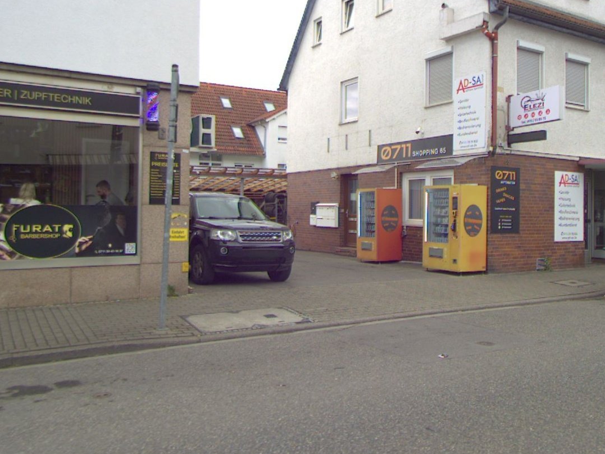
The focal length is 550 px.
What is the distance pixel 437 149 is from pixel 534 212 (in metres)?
2.80

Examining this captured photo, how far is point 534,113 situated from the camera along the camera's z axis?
11985 mm

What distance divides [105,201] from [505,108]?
30.4 feet

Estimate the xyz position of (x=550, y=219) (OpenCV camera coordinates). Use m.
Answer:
(6.23, -0.19, 13.83)

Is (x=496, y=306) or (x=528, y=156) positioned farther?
(x=528, y=156)

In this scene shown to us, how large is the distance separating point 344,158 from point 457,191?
5.62 meters

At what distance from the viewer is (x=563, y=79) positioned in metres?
14.1

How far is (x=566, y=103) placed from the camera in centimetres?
1416

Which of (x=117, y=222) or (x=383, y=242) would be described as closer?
(x=117, y=222)

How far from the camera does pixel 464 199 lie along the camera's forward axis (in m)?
12.3

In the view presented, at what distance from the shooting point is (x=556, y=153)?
13851mm

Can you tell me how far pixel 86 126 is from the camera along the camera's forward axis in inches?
394

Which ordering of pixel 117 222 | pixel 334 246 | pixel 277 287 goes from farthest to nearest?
pixel 334 246
pixel 277 287
pixel 117 222

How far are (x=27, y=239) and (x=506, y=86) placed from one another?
10.6 m

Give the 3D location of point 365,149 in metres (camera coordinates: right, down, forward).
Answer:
(1.90, -2.23, 16.40)

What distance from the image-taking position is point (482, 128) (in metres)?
12.5

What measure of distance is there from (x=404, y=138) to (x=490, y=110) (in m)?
2.78

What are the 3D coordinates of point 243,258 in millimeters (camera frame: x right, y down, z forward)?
(-1048, 524, 9880)

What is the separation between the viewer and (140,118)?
856cm

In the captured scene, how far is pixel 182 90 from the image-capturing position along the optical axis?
29.1ft

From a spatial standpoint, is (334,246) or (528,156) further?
(334,246)

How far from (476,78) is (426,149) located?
2.18 meters

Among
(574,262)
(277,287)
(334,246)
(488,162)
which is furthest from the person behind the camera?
(334,246)
